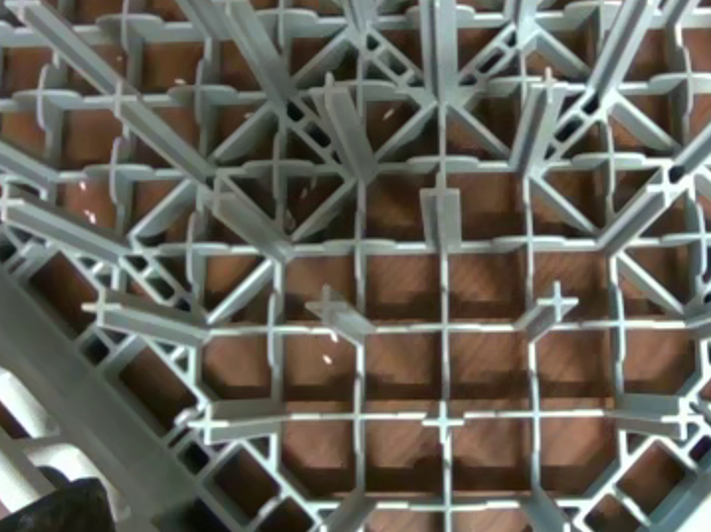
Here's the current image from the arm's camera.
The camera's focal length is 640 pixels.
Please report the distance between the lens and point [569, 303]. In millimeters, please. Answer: ~201mm
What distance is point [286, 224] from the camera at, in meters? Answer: ~0.30m
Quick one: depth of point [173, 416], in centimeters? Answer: ~30cm
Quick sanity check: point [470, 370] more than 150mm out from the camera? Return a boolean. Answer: True
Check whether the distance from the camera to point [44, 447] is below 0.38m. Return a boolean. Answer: True
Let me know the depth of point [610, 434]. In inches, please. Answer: ~11in
